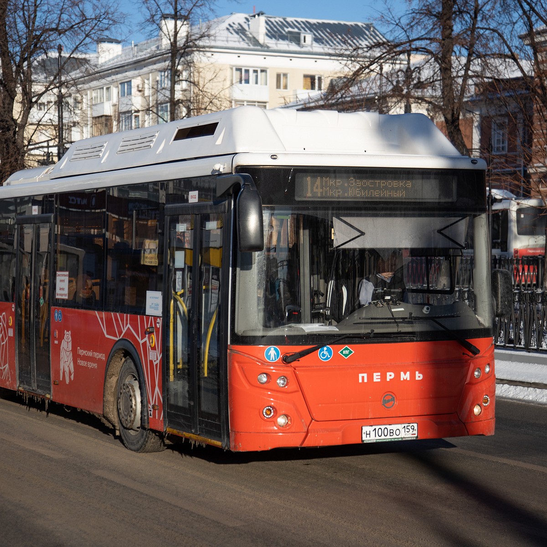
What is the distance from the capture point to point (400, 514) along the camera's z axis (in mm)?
6512

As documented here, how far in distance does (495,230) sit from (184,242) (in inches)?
1360

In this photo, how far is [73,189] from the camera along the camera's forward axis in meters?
10.3

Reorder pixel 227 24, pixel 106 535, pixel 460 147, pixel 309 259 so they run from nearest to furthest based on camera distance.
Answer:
pixel 106 535 < pixel 309 259 < pixel 460 147 < pixel 227 24

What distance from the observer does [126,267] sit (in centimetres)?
913

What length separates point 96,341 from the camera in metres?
9.68

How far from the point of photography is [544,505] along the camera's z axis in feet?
22.3

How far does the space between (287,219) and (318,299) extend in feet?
2.25

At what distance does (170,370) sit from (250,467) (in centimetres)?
112

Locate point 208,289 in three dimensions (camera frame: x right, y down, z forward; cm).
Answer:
(-54, 14, 776)

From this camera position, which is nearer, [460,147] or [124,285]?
[124,285]

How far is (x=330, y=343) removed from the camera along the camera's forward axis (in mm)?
7398

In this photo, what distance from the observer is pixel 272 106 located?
251 feet

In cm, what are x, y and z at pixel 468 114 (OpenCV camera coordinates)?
(514, -420, 2444)

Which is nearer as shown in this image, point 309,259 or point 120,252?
point 309,259

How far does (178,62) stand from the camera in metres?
26.0

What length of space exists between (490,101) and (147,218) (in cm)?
1462

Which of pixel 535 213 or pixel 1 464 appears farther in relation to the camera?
pixel 535 213

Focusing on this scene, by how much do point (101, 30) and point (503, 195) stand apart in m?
18.9

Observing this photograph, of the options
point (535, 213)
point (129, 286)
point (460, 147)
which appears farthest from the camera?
point (535, 213)

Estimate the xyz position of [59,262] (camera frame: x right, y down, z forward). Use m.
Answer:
(-2.45, -0.13, 10.59)

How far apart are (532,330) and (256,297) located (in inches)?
421

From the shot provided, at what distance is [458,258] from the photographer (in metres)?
7.84
